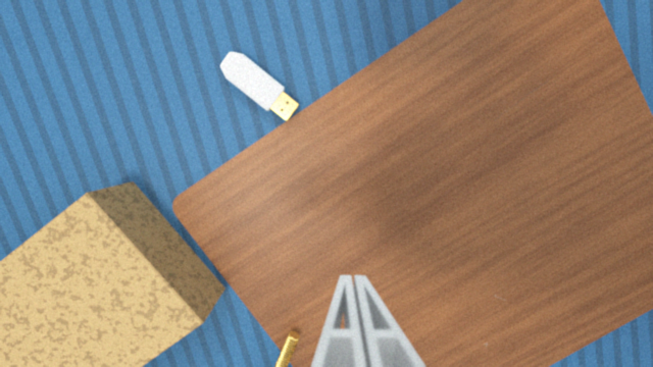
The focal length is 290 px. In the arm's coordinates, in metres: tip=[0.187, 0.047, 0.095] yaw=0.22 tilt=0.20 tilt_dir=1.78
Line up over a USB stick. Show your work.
USB stick: pixel (257, 85)
Spot straight below the gripper: (337, 212)
Gap right in the picture ≈ -0.048 m
Gap up in the picture ≈ 0.076 m
Picture right, in the arm's axes = (cos(yaw), sin(yaw)) = (cos(0.22), sin(0.22)) = (0.976, 0.218)
Picture up, in the arm's axes = (-sin(yaw), cos(yaw)) = (-0.218, 0.976)
Move = gap right × picture right + gap up × picture up = -0.048 × (0.976, 0.218) + 0.076 × (-0.218, 0.976) = (-0.063, 0.064) m
Target = tip + move = (0.187, 0.047) + (-0.063, 0.064) = (0.124, 0.111) m
Length of the move = √((-0.063)² + 0.064²) = 0.090 m
Lined up before the move (within 0.02 m)? 0.090 ≥ 0.02, so no
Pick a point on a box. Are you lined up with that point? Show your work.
Box: pixel (102, 286)
Spot straight below the gripper: (337, 212)
Gap right in the picture ≈ -0.126 m
Gap up in the picture ≈ -0.032 m
Picture right, in the arm's axes = (cos(yaw), sin(yaw)) = (cos(0.22), sin(0.22)) = (0.976, 0.218)
Picture up, in the arm's axes = (-sin(yaw), cos(yaw)) = (-0.218, 0.976)
Move = gap right × picture right + gap up × picture up = -0.126 × (0.976, 0.218) + (-0.032) × (-0.218, 0.976) = (-0.116, -0.059) m
Target = tip + move = (0.187, 0.047) + (-0.116, -0.059) = (0.071, -0.012) m
Length of the move = √((-0.116)² + (-0.059)²) = 0.130 m
Lined up (within 0.02 m)? 0.130 ≥ 0.02, so no
